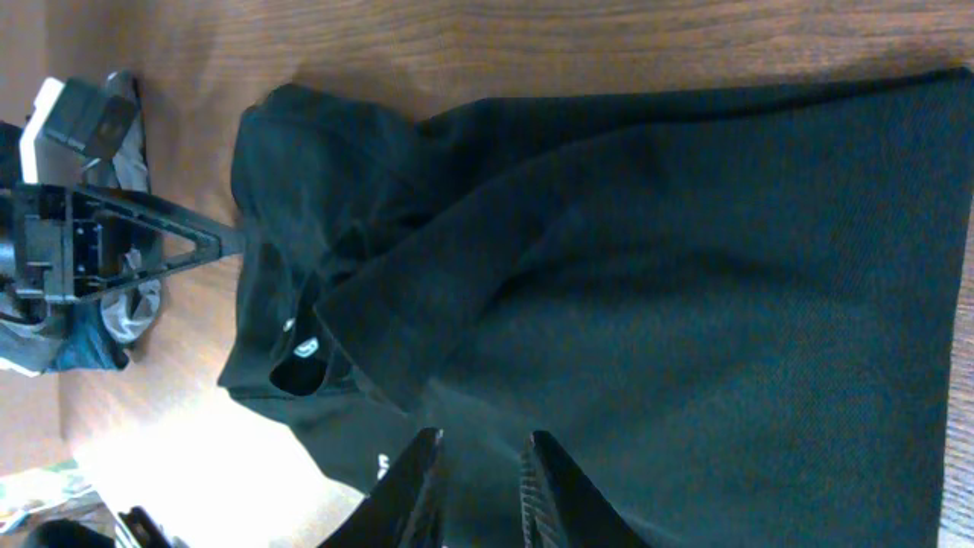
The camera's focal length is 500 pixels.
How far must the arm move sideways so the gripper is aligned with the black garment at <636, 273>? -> Roughly 5.9 centimeters right for the black garment at <636, 273>.
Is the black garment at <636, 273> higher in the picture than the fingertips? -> Yes.
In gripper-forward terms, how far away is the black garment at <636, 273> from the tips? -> Estimated 10.2 centimeters.
